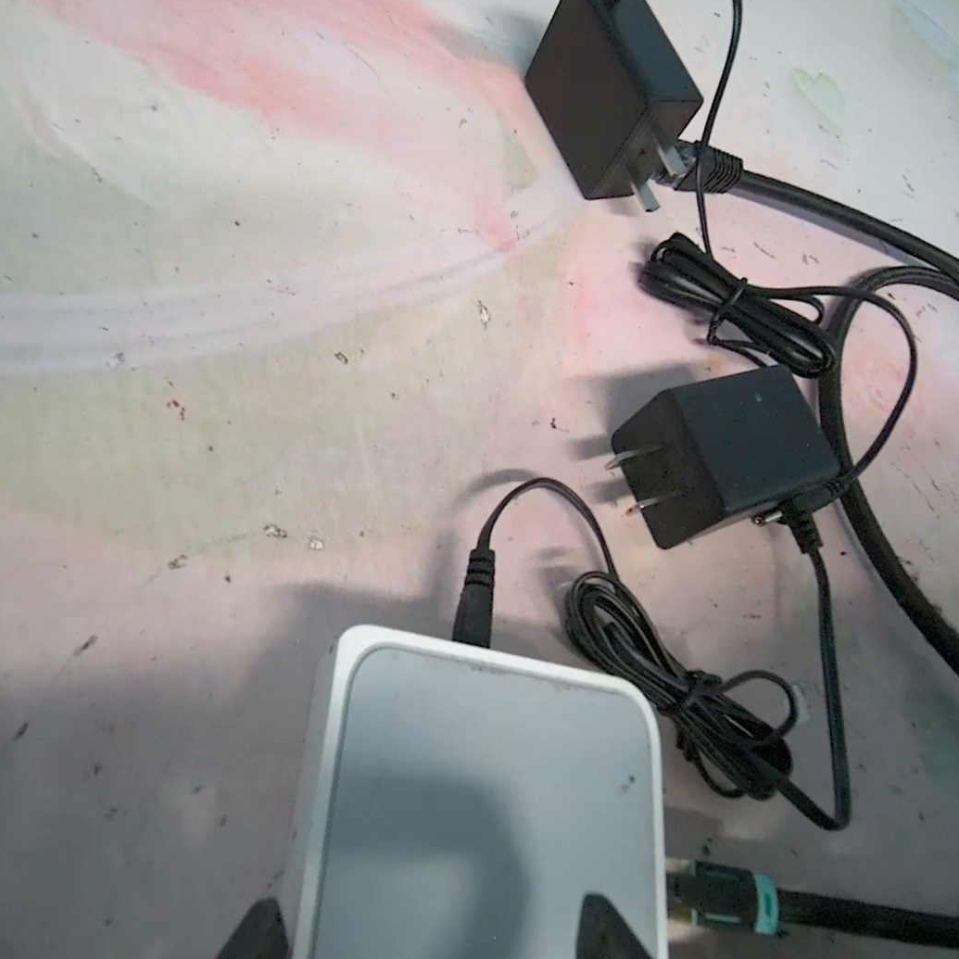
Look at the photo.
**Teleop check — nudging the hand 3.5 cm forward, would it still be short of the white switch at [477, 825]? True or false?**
False

